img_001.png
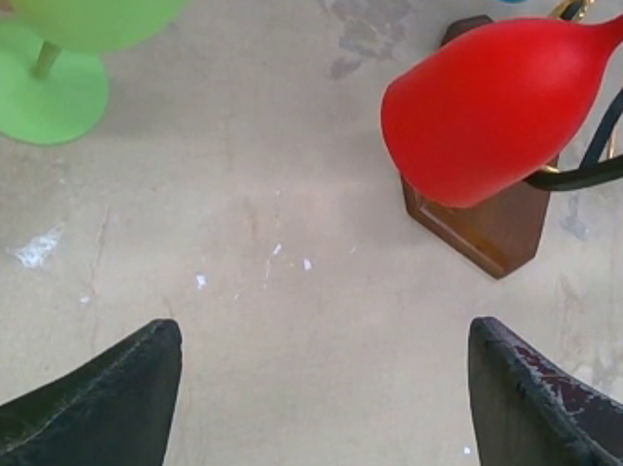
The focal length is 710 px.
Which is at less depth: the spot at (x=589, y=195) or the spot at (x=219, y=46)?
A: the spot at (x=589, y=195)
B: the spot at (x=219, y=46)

B

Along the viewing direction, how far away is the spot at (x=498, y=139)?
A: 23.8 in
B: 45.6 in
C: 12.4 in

C

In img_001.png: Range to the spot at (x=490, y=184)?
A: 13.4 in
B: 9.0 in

A

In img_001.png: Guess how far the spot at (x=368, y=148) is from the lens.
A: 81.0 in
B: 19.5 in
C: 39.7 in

B

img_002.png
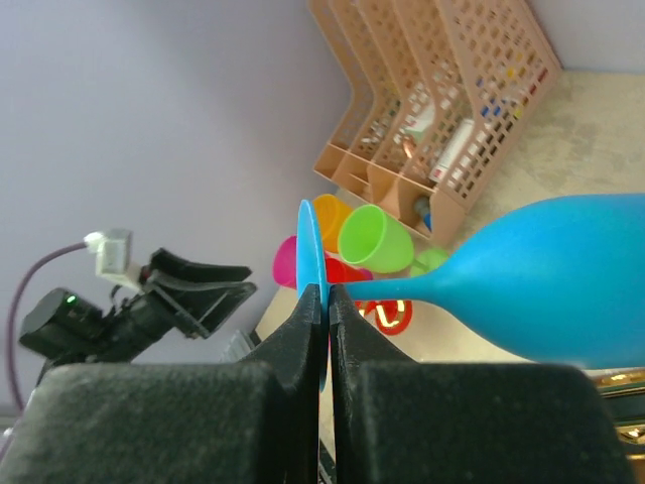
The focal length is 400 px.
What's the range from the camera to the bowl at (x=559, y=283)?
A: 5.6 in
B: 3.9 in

A

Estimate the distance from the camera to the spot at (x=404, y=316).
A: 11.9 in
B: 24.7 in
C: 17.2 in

B

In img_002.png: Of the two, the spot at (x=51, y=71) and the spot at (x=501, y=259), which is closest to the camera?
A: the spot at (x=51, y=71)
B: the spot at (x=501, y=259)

B

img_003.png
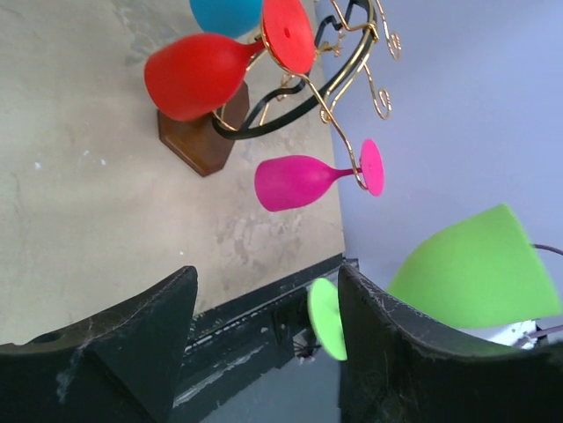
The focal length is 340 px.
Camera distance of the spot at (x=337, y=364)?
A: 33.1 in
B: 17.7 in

A

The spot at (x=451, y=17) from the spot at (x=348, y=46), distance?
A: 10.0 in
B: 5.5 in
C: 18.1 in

A

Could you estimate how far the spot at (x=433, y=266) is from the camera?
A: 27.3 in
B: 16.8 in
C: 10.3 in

C

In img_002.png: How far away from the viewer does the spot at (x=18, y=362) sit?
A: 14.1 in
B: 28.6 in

B

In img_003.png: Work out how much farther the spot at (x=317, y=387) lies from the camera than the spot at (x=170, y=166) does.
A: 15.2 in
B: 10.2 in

B

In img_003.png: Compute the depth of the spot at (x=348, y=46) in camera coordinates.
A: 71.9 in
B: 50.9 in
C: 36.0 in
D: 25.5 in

C

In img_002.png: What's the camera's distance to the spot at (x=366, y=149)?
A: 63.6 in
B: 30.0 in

B

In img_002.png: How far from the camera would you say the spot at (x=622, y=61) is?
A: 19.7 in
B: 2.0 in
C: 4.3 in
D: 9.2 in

A

